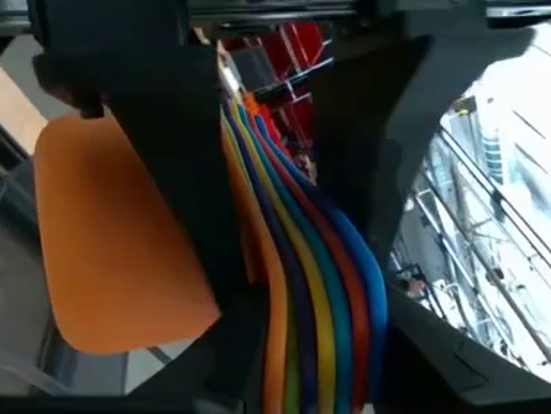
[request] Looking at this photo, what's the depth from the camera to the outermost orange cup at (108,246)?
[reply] 119 mm, roughly.
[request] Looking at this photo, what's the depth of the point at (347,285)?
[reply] 88 mm, roughly.
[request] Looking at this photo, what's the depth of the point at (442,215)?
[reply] 5198 mm, roughly.
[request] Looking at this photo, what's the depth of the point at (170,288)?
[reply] 126 mm, roughly.
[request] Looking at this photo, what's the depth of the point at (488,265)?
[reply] 4891 mm, roughly.
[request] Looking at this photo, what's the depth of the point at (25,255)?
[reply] 434 mm, roughly.
